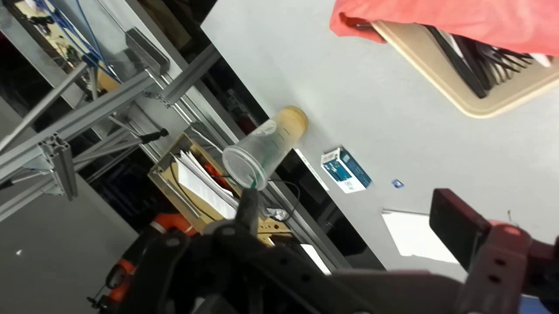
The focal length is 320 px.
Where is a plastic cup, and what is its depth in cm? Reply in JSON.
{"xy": [271, 144], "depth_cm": 58.8}
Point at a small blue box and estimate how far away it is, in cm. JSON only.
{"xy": [346, 169], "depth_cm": 66.3}
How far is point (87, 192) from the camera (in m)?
2.10
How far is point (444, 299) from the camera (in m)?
0.09
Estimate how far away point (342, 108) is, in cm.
58.3
